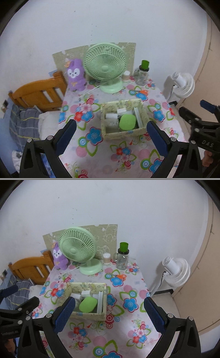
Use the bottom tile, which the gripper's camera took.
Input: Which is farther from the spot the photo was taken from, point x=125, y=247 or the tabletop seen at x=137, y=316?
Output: point x=125, y=247
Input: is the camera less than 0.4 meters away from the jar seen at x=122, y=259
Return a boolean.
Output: False
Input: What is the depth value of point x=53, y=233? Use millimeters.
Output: 483
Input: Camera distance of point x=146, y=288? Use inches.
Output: 19
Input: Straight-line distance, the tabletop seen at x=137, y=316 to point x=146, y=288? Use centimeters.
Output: 19
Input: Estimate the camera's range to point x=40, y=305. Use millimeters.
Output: 368
